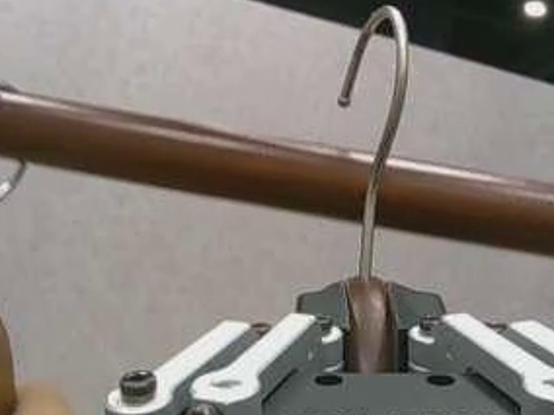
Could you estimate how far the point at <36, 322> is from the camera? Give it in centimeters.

Its depth is about 185.2 cm.

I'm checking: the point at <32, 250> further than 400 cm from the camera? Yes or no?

No

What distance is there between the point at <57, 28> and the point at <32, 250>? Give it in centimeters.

It's about 55.4 cm.

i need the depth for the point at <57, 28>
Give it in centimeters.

192.1 cm or so.

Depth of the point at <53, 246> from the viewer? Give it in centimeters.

It's roughly 188.2 cm from the lens.

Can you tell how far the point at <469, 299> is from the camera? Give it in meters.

It's about 1.826 m away.

